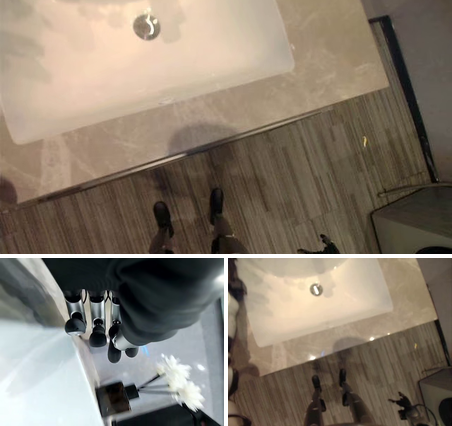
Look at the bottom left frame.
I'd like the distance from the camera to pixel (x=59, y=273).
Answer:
6.4 centimetres
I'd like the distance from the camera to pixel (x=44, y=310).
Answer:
11.5 centimetres
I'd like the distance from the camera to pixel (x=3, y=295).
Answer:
7.7 centimetres
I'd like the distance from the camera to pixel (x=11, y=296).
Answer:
8.3 centimetres
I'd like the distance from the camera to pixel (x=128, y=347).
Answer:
10.9 centimetres
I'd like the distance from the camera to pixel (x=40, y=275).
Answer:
12.5 centimetres
